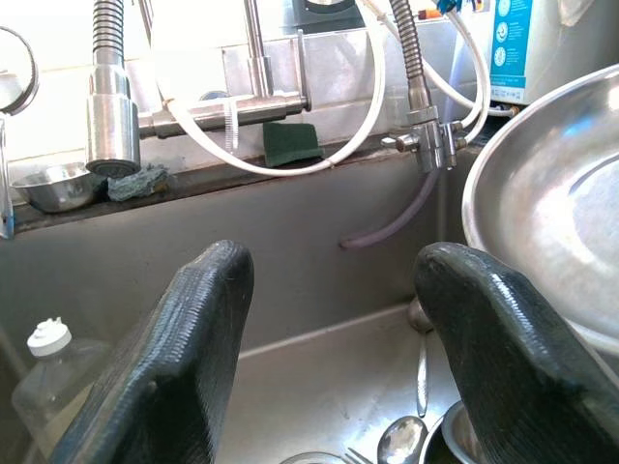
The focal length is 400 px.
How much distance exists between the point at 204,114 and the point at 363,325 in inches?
12.47

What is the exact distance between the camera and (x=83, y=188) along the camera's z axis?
36.7 centimetres

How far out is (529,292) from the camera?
0.067 m

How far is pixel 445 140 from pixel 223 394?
300 mm

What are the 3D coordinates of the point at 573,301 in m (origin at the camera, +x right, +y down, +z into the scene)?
(0.125, 0.037, 0.181)

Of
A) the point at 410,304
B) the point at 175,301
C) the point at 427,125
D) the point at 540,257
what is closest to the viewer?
the point at 175,301

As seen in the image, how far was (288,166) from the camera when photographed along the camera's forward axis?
1.341 feet

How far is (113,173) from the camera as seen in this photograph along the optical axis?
0.185 metres

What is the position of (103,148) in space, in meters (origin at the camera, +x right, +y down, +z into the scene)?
(-0.092, -0.034, 0.172)

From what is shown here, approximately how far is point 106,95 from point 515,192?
22.8cm

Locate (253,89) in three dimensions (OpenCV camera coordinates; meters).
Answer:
(-0.056, -0.137, 0.394)

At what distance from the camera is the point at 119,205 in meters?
0.375

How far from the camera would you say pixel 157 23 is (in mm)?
355

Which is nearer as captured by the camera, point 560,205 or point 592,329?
point 592,329

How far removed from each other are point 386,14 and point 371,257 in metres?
0.262

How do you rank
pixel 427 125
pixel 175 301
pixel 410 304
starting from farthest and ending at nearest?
pixel 410 304 > pixel 427 125 > pixel 175 301

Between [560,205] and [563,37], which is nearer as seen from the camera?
[560,205]

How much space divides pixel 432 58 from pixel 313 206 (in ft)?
0.744

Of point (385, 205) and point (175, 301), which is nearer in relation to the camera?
point (175, 301)

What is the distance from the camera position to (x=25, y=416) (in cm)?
29.7

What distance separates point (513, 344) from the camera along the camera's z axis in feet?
0.202

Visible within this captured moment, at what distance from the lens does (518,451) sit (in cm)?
6.3

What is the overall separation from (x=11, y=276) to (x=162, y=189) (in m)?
0.159
